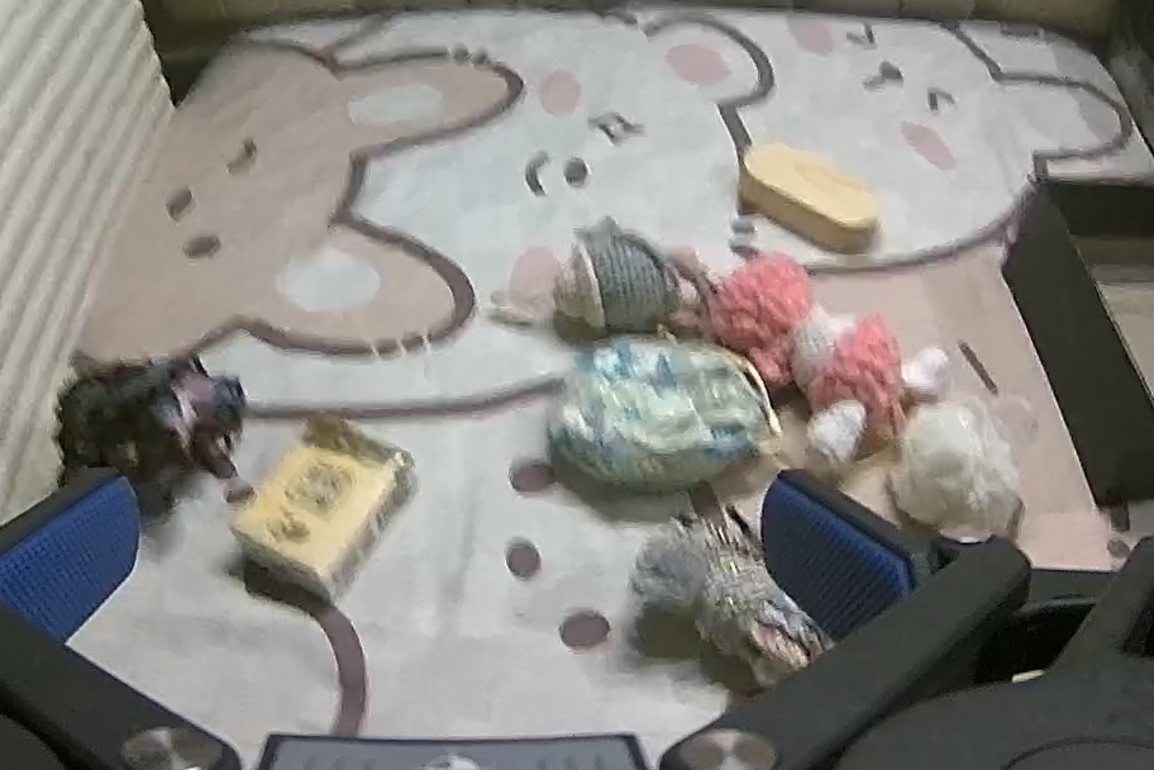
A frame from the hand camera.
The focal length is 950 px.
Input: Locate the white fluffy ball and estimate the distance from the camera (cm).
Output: <952, 460>, 36.7 cm
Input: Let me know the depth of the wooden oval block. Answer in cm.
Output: Roughly 52.9 cm.
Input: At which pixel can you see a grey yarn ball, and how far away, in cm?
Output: <610, 277>, 46.7 cm
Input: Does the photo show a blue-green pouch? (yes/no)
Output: Yes.
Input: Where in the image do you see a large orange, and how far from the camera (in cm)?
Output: No large orange in view.
